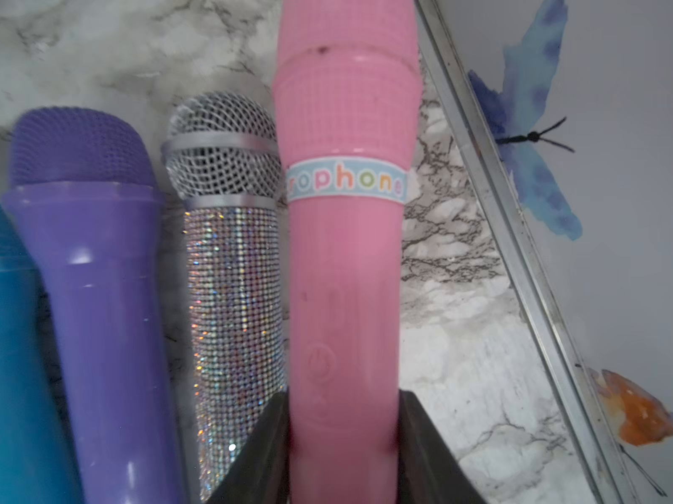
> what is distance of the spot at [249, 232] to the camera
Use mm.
114 mm
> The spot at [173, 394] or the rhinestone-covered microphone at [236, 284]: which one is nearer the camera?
the rhinestone-covered microphone at [236, 284]
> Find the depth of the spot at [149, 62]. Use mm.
145 mm
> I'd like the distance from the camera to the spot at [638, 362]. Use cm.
19.3 cm
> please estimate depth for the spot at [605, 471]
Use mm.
236 mm
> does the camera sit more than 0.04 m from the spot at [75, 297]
yes
